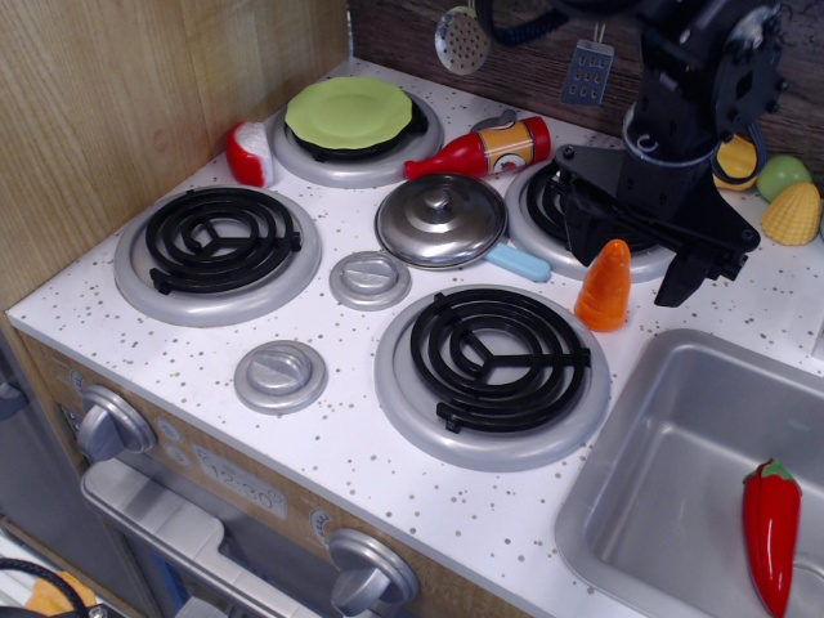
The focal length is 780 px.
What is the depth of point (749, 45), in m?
0.26
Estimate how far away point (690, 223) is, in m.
0.36
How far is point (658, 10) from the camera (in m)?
0.24
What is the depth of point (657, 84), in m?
0.30
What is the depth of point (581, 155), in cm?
38.1
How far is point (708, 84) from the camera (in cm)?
29.4
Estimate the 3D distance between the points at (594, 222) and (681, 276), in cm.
5.9
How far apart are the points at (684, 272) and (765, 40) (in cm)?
13.1
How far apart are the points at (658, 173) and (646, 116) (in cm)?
2.8
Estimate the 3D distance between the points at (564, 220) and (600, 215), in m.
0.03
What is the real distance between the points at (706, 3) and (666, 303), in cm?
19.5
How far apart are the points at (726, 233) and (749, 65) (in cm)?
9.8
